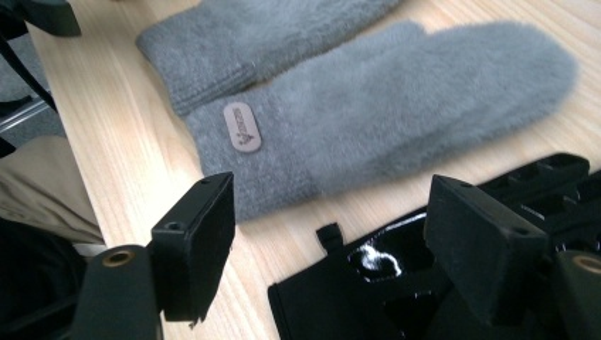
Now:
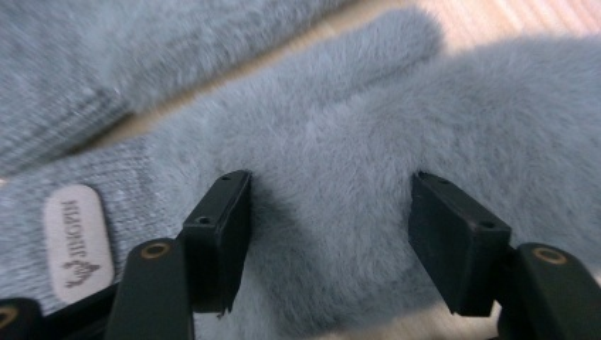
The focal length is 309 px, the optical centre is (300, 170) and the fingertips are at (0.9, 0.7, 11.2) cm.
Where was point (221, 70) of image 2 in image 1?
[307, 54]
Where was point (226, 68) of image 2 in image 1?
[309, 53]
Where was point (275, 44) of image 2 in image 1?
[335, 41]
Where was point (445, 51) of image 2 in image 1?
[426, 33]
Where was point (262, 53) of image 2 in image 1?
[329, 45]
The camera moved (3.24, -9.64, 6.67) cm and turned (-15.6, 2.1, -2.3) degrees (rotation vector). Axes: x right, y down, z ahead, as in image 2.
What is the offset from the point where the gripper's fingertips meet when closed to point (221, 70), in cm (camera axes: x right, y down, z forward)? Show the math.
In image 1: (307, 54)
Lens distortion: small
Without the rotation = (307, 54) rotated by (15.6, -2.1, 2.3) degrees = (303, -56)
Disparity in y = -56 − 70 = -126 px
Pixels from centre = -56 − 170 = -226 px
Depth = (focal length × move down − pixels from centre × move ahead) ÷ disparity = (309 × (-9.64) − (-226) × 6.67) ÷ (-126) = (-2978.76 − (-1507.42)) ÷ (-126) = -1471.34 ÷ (-126) = 11.7 cm
Right of the camera = (x − centre x) × depth ÷ focal length = (221 − 300) × 11.7 ÷ 309 = -3.0 cm
Down from the camera = (y − centre y) × depth ÷ focal length = (70 − 170) × 11.7 ÷ 309 = -3.8 cm
From the fingertips = (right, down, depth) − fingertips = (-3.0, -3.8, 11.7) − (0.9, 0.7, 11.2) = (-3.9, -4.5, 0.5) cm
Between the fingers? no
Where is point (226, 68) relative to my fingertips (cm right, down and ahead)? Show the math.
In image 1: (309, 53)
Lens distortion: small
Without the rotation = (309, 53) rotated by (15.6, -2.1, 2.3) degrees = (305, -57)
Disparity in y = -57 − 68 = -125 px
Pixels from centre = -57 − 170 = -227 px
Depth = (focal length × move down − pixels from centre × move ahead) ÷ disparity = (309 × (-9.64) − (-227) × 6.67) ÷ (-125) = (-2978.76 − (-1514.09)) ÷ (-125) = -1464.67 ÷ (-125) = 11.7 cm
Right of the camera = (x − centre x) × depth ÷ focal length = (226 − 300) × 11.7 ÷ 309 = -2.8 cm
Down from the camera = (y − centre y) × depth ÷ focal length = (68 − 170) × 11.7 ÷ 309 = -3.9 cm
From the fingertips = (right, down, depth) − fingertips = (-2.8, -3.9, 11.7) − (0.9, 0.7, 11.2) = (-3.7, -4.6, 0.5) cm
Between the fingers? no
